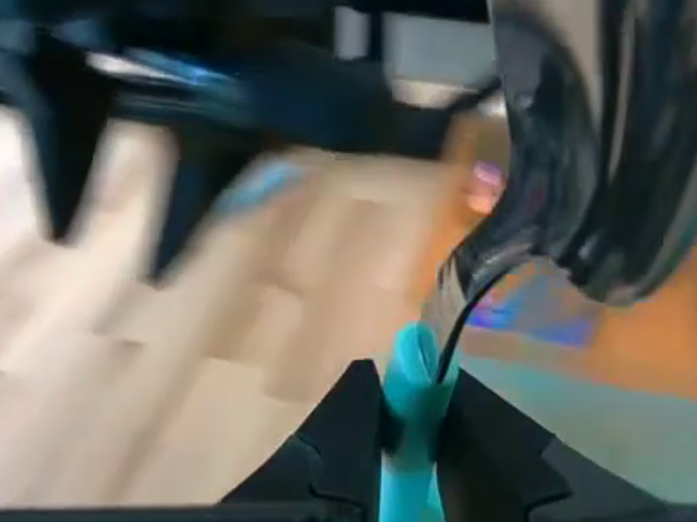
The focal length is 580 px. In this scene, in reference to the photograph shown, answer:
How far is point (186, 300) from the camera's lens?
1.331 feet

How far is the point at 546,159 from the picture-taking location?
76 mm

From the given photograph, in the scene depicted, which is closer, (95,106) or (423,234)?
(95,106)

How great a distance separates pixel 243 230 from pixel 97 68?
0.800 feet

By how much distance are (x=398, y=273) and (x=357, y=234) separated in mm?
56

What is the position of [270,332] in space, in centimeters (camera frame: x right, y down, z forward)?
(-5.2, 4.7, 38.2)

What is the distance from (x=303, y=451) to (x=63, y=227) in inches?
7.81

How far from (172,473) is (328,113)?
0.225 meters

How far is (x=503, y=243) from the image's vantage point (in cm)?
8.1

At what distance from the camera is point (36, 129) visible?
21.3cm

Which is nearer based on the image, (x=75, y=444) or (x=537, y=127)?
(x=537, y=127)

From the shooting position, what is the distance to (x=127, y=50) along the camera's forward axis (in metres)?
0.198

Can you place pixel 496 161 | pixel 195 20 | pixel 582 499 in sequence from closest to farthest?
pixel 582 499 < pixel 195 20 < pixel 496 161

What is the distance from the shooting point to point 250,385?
348 millimetres

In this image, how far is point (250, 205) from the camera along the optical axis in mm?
494

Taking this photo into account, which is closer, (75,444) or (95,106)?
(95,106)

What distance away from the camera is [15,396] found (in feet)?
1.120

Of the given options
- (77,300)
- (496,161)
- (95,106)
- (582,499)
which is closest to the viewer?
(582,499)

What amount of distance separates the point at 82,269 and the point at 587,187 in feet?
1.395

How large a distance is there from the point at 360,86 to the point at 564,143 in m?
0.101

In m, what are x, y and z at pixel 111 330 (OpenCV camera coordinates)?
(-0.158, 0.046, 0.383)

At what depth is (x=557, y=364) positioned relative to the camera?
1.174ft

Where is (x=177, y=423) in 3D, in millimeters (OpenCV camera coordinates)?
(-98, 93, 328)
